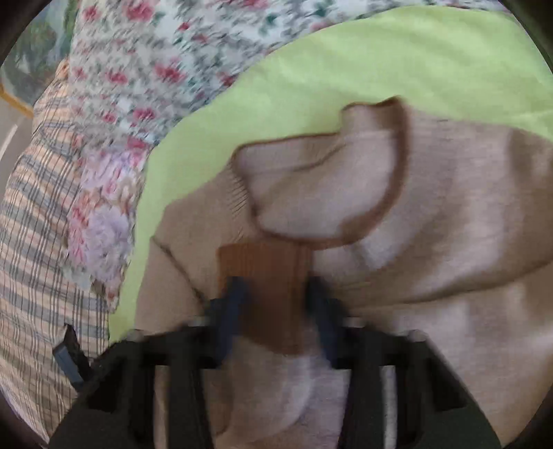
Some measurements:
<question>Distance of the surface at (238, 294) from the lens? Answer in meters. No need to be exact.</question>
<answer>0.11</answer>
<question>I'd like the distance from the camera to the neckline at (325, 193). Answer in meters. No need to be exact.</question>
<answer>0.11</answer>
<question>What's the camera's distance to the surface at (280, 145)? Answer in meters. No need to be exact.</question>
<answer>0.14</answer>
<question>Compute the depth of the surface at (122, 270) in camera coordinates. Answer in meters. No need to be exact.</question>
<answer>0.40</answer>
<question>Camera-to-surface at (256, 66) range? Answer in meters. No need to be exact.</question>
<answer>0.17</answer>
